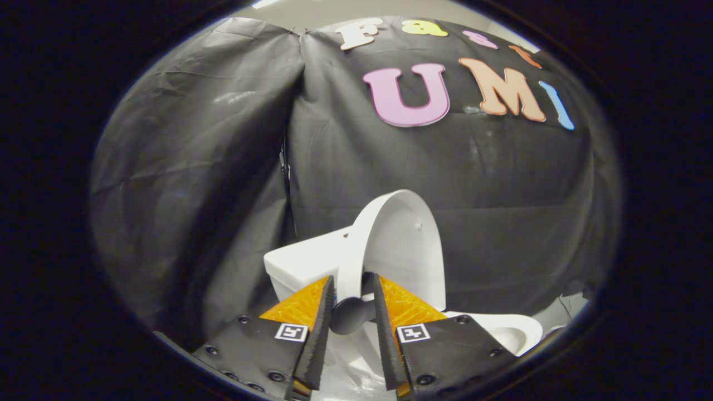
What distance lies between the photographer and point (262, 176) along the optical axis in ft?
1.834

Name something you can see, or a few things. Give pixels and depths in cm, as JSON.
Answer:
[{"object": "black cloth wall", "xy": [211, 166], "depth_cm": 38.0}]

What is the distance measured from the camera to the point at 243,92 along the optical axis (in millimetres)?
415

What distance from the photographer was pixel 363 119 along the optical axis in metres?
0.577

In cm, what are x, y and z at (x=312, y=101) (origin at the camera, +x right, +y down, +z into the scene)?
(-19.9, -50.7, 62.0)

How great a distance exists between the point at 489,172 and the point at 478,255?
32.9 centimetres

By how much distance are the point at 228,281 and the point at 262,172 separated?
0.424 metres

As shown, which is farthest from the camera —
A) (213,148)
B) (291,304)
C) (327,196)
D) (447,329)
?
(327,196)

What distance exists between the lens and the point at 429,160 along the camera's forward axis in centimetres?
53.5

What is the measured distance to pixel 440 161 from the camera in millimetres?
524

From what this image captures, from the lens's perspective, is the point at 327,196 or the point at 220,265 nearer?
the point at 220,265

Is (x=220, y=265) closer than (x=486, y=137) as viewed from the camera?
Yes

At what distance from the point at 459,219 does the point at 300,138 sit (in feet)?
2.202

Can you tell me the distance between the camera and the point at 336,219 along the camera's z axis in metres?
0.662

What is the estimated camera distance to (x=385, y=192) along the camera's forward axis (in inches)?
23.49

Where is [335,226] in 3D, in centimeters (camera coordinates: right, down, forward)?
(-9.2, 7.9, 66.8)

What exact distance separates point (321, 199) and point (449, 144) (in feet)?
1.634

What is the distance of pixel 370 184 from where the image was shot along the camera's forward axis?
60.7cm
